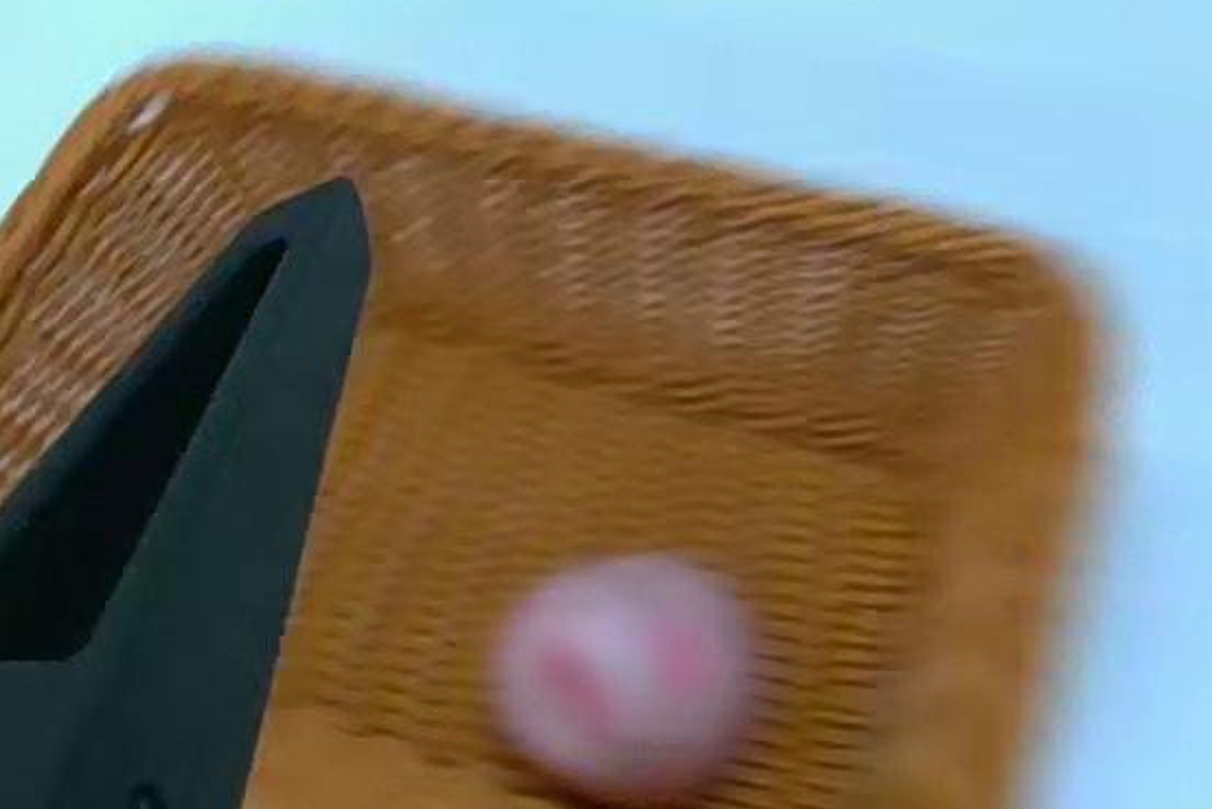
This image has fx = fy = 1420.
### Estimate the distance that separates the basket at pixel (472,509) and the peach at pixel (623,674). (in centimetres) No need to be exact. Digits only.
9

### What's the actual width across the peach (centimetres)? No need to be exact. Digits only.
6

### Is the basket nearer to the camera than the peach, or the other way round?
peach

